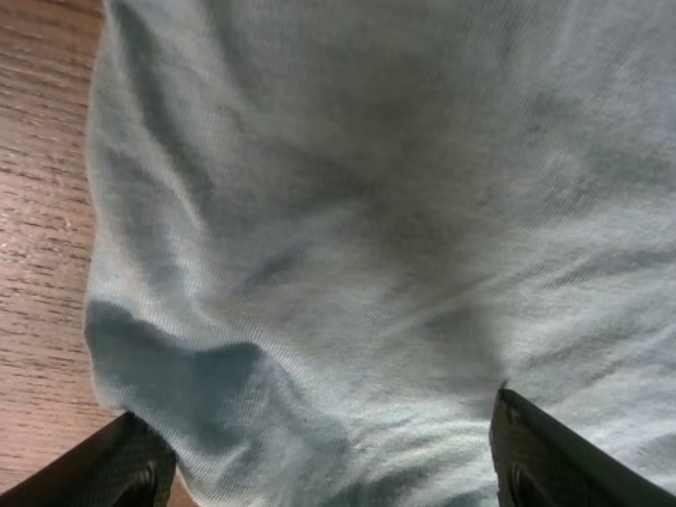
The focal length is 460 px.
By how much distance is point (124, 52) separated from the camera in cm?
6.0

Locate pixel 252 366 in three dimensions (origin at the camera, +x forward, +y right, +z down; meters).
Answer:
(0.091, -0.017, 0.023)

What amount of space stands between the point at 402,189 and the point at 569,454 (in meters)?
0.046

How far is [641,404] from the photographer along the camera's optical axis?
98 mm

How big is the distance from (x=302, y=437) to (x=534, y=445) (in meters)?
0.049

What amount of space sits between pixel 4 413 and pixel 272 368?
0.204 feet

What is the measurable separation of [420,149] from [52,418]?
0.098 metres

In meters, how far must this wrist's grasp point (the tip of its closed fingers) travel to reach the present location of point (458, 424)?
0.028

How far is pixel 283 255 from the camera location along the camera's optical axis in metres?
0.076

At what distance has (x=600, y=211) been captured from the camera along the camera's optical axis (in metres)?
0.073

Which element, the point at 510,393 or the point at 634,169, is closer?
the point at 634,169

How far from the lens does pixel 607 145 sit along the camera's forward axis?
0.068 meters

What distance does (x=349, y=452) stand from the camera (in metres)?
0.105

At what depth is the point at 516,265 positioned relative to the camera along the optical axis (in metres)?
0.077

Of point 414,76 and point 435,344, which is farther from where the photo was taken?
point 435,344

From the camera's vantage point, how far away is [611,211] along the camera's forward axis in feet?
0.240

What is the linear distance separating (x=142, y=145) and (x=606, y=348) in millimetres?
91

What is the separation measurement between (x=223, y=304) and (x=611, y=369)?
0.078m

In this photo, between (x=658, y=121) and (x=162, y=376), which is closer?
(x=658, y=121)

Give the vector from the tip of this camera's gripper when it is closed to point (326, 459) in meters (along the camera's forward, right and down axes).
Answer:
(0.011, -0.002, 0.014)

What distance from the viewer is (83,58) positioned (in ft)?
0.201

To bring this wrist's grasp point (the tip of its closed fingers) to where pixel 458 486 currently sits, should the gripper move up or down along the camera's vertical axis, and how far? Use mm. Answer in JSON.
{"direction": "down", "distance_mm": 23}

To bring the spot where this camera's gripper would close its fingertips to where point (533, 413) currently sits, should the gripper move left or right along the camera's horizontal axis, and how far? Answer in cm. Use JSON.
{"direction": "right", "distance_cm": 3.6}

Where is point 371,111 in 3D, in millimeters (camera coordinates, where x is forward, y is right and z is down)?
(64, 5, -20)

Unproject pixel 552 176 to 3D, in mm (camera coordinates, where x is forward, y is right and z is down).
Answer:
(69, 33, -12)
